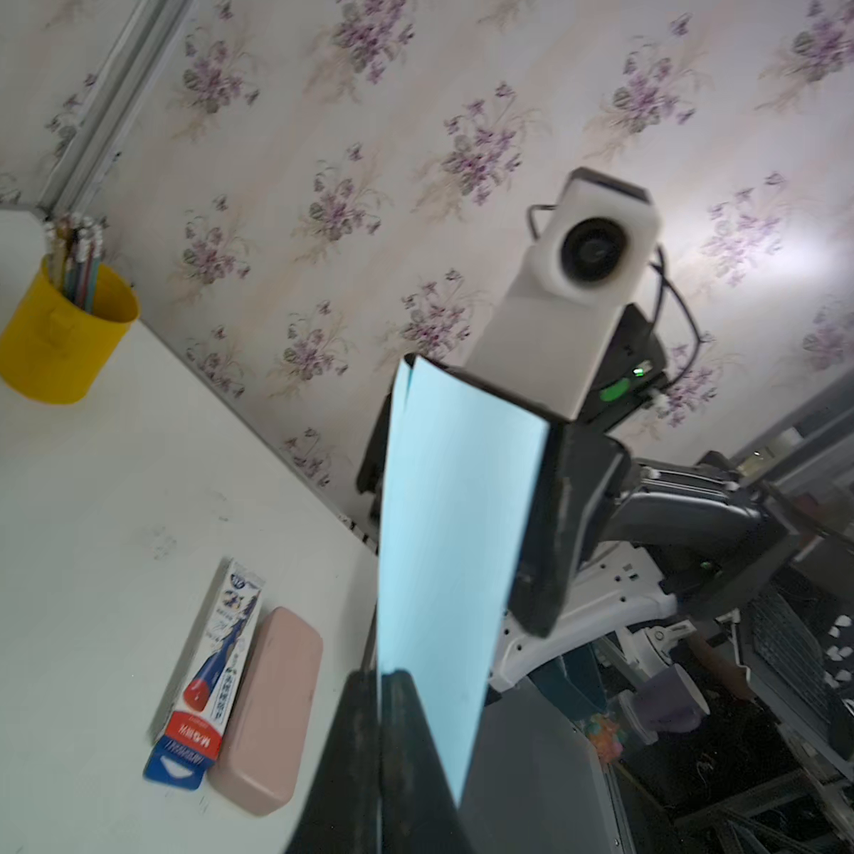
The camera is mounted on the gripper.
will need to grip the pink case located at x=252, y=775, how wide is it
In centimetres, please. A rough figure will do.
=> 7 cm.
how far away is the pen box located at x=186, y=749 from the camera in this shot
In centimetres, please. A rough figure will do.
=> 38 cm.
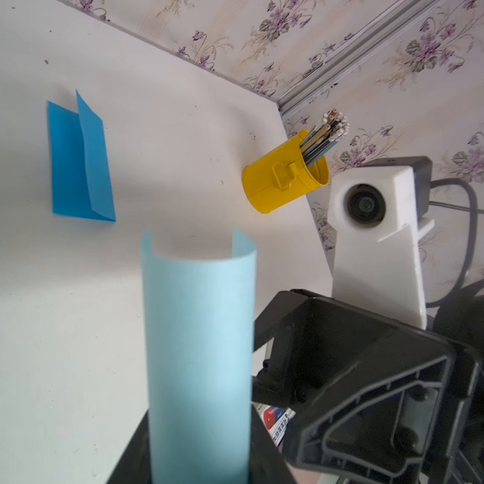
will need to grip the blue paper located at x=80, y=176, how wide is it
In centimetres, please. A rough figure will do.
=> 6 cm.
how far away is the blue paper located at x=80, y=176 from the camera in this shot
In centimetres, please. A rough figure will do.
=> 31 cm.
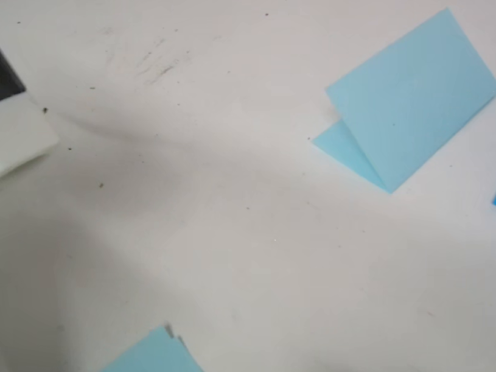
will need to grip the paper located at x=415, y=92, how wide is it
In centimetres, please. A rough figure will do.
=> 6 cm.
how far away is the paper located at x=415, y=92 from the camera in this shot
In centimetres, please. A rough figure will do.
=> 24 cm.
